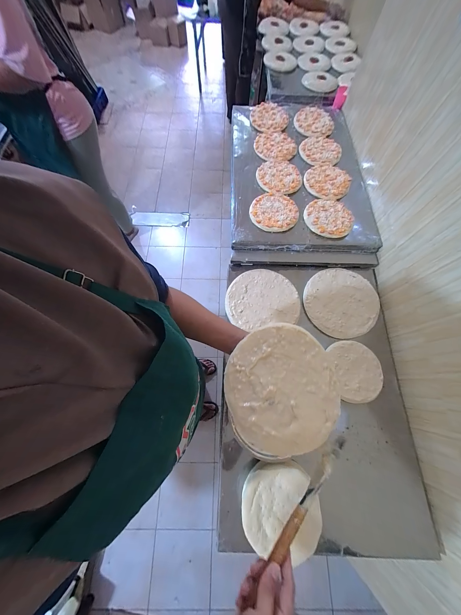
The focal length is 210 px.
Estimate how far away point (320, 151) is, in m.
1.006
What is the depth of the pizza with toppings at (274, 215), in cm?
85.8
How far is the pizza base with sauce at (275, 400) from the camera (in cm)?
35.5
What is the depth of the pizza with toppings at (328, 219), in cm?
85.5
